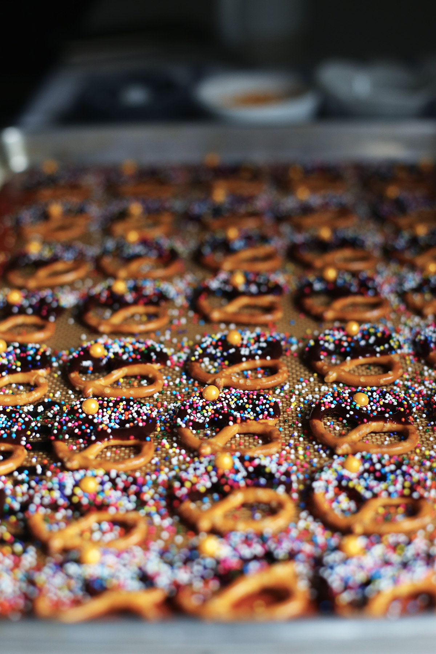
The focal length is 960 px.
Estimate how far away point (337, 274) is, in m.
0.556
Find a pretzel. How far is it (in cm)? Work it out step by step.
Location: (249, 592)
Edge pixels: (181, 607), (309, 590)
Span in the image = √((309 - 181)² + (607 - 590)²) = 129 px
Actual span ≈ 4.8 cm
Depth = focal length · actual span / span in the image = 960 · 4.8 / 129 = 35.7 cm
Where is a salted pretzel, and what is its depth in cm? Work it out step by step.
Location: (105, 606)
Edge pixels: (33, 610), (164, 600)
Span in the image = √((164 - 33)² + (610 - 600)²) = 131 px
Actual span ≈ 4.8 cm
Depth = focal length · actual span / span in the image = 960 · 4.8 / 131 = 35.2 cm
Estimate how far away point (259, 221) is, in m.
0.608
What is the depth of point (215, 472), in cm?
41.3
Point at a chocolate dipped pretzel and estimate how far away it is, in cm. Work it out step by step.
Location: (365, 421)
Edge pixels: (310, 416), (412, 424)
Span in the image = √((412 - 310)² + (424 - 416)²) = 102 px
Actual span ≈ 4.7 cm
Depth = focal length · actual span / span in the image = 960 · 4.7 / 102 = 44.2 cm
